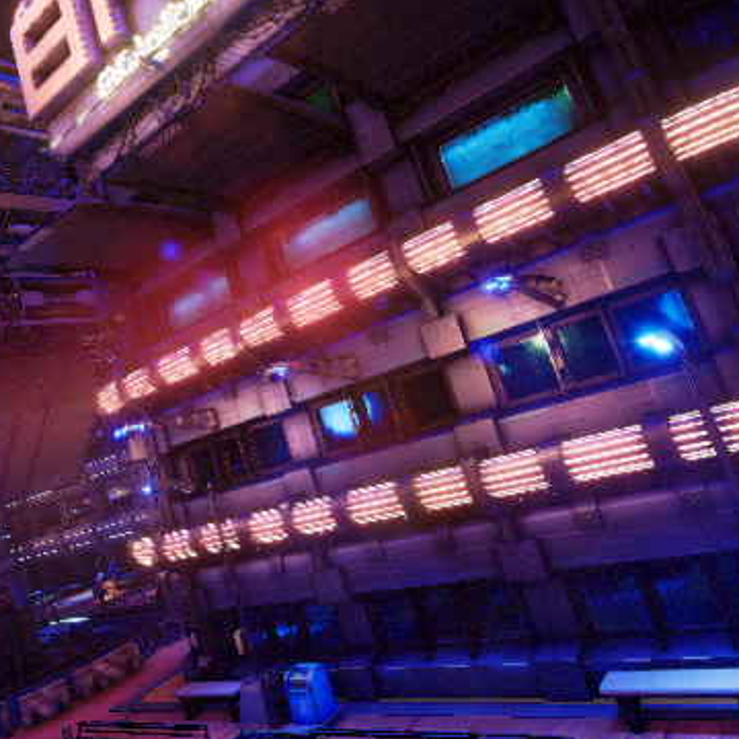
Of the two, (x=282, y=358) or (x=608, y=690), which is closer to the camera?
(x=608, y=690)

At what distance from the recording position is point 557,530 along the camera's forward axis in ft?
44.7

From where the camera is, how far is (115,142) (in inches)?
750

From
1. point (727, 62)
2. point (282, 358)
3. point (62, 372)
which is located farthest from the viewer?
point (62, 372)

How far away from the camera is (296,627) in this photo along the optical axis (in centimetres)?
1809

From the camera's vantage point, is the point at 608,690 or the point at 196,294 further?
the point at 196,294

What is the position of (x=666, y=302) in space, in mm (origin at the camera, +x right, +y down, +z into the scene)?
(5432, -1321, 12737)

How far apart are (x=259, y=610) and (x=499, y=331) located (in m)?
10.9

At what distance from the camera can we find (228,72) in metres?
16.7

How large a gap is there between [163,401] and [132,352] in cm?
180

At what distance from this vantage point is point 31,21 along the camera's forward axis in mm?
18496

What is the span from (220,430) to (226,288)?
4.02 metres

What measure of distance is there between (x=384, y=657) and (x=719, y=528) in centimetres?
820

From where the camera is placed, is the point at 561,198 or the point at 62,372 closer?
the point at 561,198

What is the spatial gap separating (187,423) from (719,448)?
13305mm

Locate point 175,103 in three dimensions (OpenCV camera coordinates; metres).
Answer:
(-5.47, -7.48, 17.26)

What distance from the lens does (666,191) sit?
39.3 ft

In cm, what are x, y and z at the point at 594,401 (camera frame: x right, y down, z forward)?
(413, 51, 1294)

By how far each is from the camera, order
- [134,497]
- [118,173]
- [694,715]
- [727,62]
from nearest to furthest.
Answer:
1. [727,62]
2. [694,715]
3. [118,173]
4. [134,497]

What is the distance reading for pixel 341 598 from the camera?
16.4m

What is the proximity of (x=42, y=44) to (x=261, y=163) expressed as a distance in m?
9.58

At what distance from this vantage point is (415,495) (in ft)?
46.3

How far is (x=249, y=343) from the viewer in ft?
53.8
